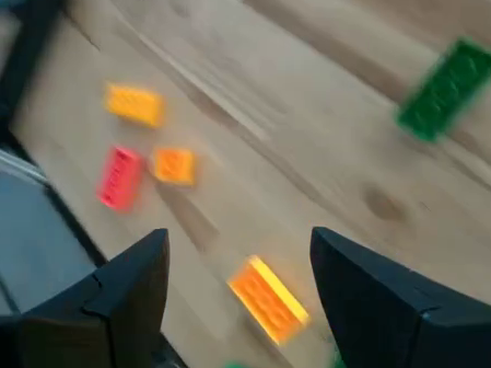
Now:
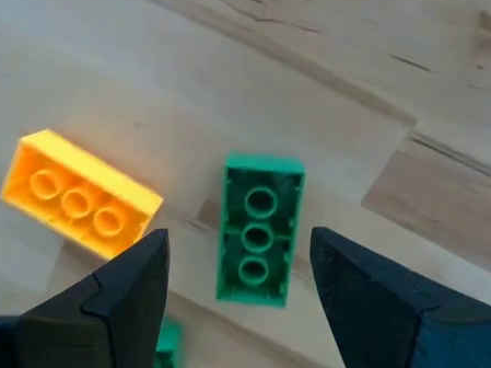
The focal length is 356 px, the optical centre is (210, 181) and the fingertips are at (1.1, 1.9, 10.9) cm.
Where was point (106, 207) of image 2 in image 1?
[278, 307]
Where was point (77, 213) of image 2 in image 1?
[262, 306]
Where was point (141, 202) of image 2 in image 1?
[297, 312]
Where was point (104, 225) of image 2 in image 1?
[274, 317]
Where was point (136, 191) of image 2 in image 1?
[294, 304]
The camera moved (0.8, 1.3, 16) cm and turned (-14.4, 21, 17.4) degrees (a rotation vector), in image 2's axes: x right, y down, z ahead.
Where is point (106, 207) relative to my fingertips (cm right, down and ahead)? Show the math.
Match in image 1: (278, 307)
Lens distortion: small
Without the rotation = (278, 307) rotated by (14.4, -21, -17.4) degrees = (167, 207)
Parallax in x = 167 - 106 = 61 px
Pixels from centre = 167 - 210 = -43 px
Depth = (focal length * move right - pixels from centre * move ahead) / parallax = (356 * 0.8 - (-43) * 16) / 61 = (284.8 - (-688)) / 61 = 972.8 / 61 = 15.9 cm
Right of the camera = (x - centre x) * depth / focal length = (106 - 210) * 15.9 / 356 = -4.6 cm
Down from the camera = (y - centre y) * depth / focal length = (207 - 181) * 15.9 / 356 = 1.2 cm
Offset = (right, down, depth) - fingertips = (-4.6, 1.2, 15.9) - (1.1, 1.9, 10.9) = (-5.7, -0.7, 5.0) cm
If I closed now, would that point be between the fingertips? no
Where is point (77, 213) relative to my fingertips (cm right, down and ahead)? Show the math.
Match in image 1: (262, 306)
Lens distortion: small
Without the rotation = (262, 306) rotated by (14.4, -21, -17.4) degrees = (152, 212)
Parallax in x = 152 - 77 = 75 px
Pixels from centre = 152 - 210 = -58 px
Depth = (focal length * move right - pixels from centre * move ahead) / parallax = (356 * 0.8 - (-58) * 16) / 75 = (284.8 - (-928)) / 75 = 1212.8 / 75 = 16.2 cm
Right of the camera = (x - centre x) * depth / focal length = (77 - 210) * 16.2 / 356 = -6.1 cm
Down from the camera = (y - centre y) * depth / focal length = (213 - 181) * 16.2 / 356 = 1.5 cm
Offset = (right, down, depth) - fingertips = (-6.1, 1.5, 16.2) - (1.1, 1.9, 10.9) = (-7.2, -0.4, 5.3) cm
If I closed now, would that point be between the fingertips? no
